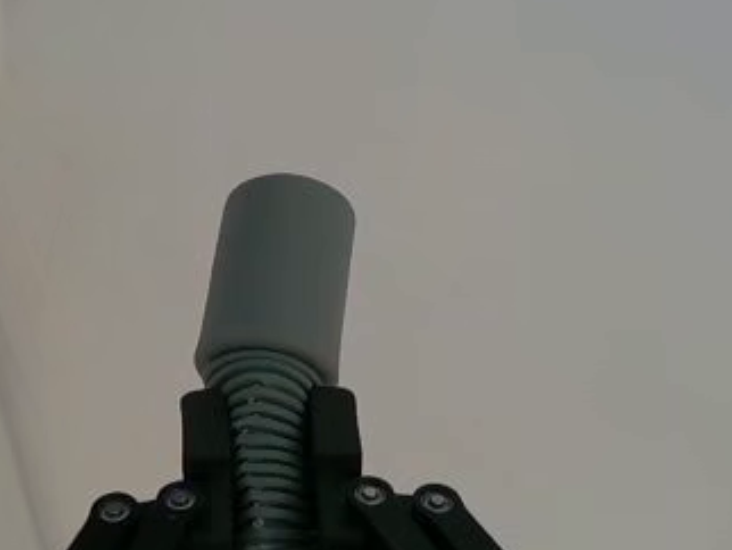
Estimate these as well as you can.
Of the spot at x=212, y=355 and the spot at x=330, y=137, the lower depth value goes to the spot at x=212, y=355.
Going straight from the spot at x=101, y=126 to the spot at x=330, y=137 covers 0.130 m.
The camera is separated from the spot at x=278, y=501 by 0.152 m.
The direct distance between the spot at x=728, y=301 and the spot at x=296, y=323 works out to 0.382 m.
The camera depth at the spot at x=728, y=301 is 0.495 m.
